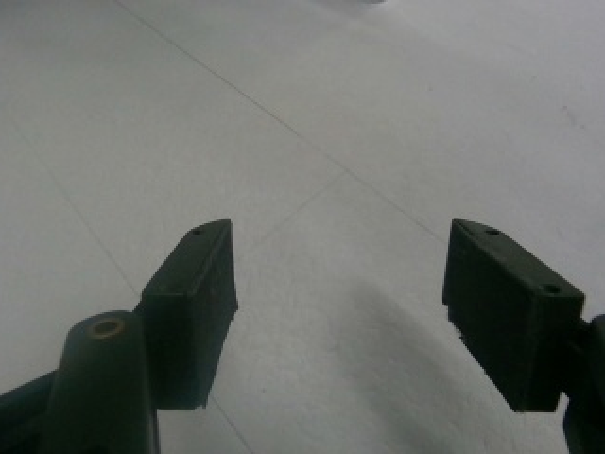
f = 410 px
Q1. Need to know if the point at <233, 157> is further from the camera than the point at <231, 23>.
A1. No.

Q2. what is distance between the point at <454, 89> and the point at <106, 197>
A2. Roughly 163 mm.

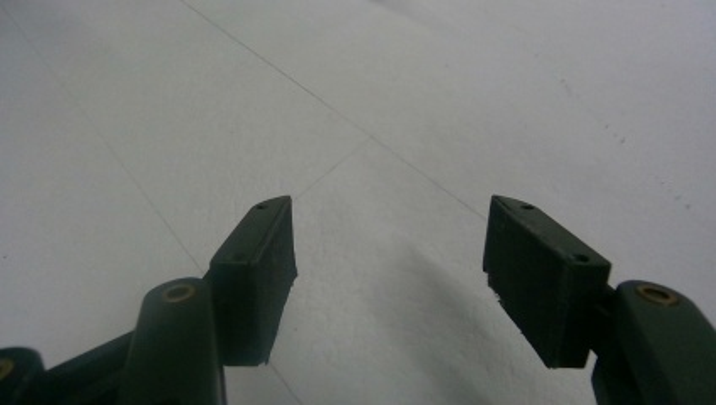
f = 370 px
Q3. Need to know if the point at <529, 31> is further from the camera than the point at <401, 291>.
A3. Yes.

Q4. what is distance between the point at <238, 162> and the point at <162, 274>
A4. Roughly 58 mm.

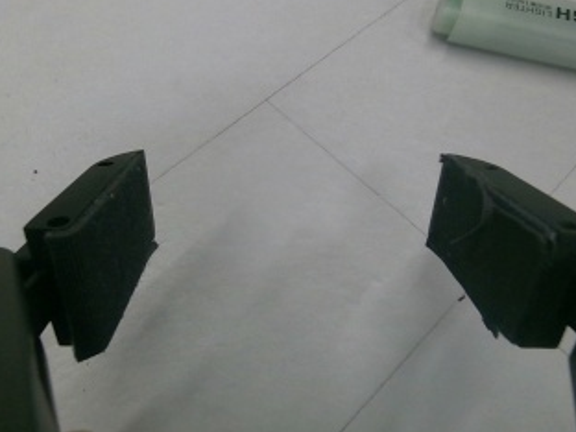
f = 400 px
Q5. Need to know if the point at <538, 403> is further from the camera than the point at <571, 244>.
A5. Yes.

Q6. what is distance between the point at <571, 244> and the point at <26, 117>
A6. Roughly 166 mm.

